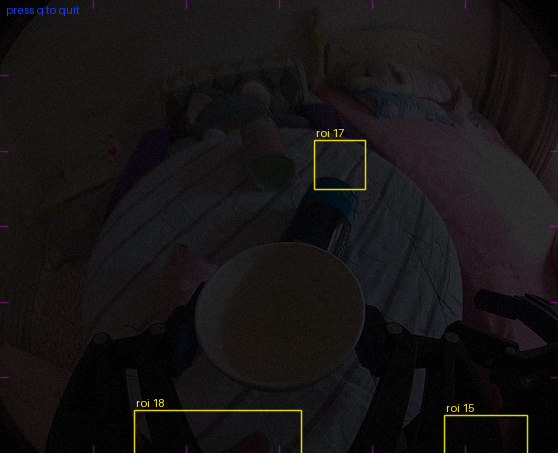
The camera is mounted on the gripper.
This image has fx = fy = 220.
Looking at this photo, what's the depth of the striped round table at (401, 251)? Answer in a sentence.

The depth of the striped round table at (401, 251) is 22.8 centimetres.

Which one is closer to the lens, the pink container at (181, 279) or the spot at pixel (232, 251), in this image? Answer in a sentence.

Measured from the camera, the closer of the pink container at (181, 279) and the spot at pixel (232, 251) is the pink container at (181, 279).

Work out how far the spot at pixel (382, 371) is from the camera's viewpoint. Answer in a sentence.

The distance between the lens and the spot at pixel (382, 371) is 5.9 centimetres.

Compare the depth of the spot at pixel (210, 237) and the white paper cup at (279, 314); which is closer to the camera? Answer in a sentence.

For the spot at pixel (210, 237) versus the white paper cup at (279, 314), closer to the camera is the white paper cup at (279, 314).

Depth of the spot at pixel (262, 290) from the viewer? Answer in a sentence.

Looking through the camera, the spot at pixel (262, 290) is about 11.1 centimetres away.

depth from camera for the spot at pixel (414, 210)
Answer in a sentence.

Measured from the camera, the spot at pixel (414, 210) is 26.4 centimetres away.

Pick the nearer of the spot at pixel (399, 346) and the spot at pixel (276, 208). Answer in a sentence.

Out of the spot at pixel (399, 346) and the spot at pixel (276, 208), closest to the camera is the spot at pixel (399, 346).

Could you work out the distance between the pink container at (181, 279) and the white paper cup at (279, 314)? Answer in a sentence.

Measured in 3D, the distance from the pink container at (181, 279) to the white paper cup at (279, 314) is 9.1 centimetres.

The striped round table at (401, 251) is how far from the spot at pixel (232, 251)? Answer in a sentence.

The straight-line distance between the spot at pixel (232, 251) and the striped round table at (401, 251) is 20.3 centimetres.

